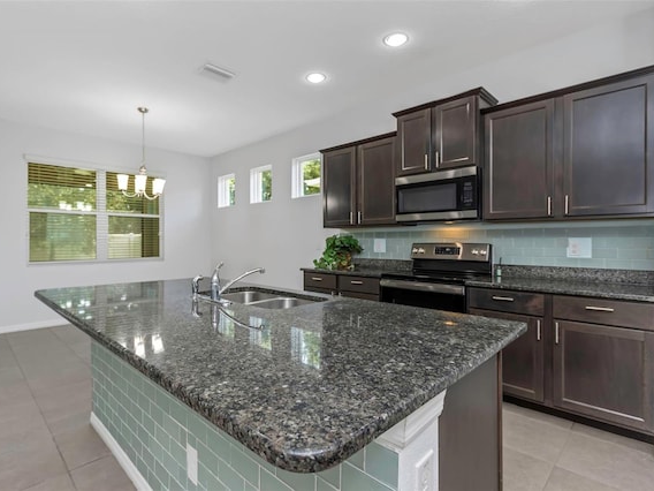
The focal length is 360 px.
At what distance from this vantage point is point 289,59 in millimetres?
3160

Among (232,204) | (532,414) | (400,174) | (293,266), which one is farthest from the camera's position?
(232,204)

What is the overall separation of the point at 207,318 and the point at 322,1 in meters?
2.20

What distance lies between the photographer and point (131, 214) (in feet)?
19.5

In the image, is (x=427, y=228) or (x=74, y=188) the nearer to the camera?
(x=427, y=228)

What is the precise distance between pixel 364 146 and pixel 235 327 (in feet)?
9.35

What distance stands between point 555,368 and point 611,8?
2.47 meters

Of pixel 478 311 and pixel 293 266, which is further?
pixel 293 266

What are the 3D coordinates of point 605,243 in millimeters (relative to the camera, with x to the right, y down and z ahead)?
(1987, -12, 2555)

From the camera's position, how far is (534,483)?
177cm

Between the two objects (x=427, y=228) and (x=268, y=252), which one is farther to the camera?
(x=268, y=252)

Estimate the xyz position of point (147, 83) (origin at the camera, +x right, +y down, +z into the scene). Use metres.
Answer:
(-1.77, -1.60, 3.61)

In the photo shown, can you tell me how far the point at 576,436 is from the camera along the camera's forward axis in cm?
216

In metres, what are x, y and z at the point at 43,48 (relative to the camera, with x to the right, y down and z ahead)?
(-2.32, -1.61, 3.00)

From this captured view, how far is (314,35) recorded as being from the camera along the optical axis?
2.79m

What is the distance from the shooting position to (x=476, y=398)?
118 centimetres

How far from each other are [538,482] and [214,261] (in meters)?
5.96

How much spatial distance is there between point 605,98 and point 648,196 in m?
0.67

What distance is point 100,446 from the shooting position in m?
2.13

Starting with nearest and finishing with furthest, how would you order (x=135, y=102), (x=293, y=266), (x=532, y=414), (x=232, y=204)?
(x=532, y=414) → (x=135, y=102) → (x=293, y=266) → (x=232, y=204)

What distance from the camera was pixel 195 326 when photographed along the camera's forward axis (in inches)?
50.4

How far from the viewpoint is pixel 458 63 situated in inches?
126

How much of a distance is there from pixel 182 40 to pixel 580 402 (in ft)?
12.5
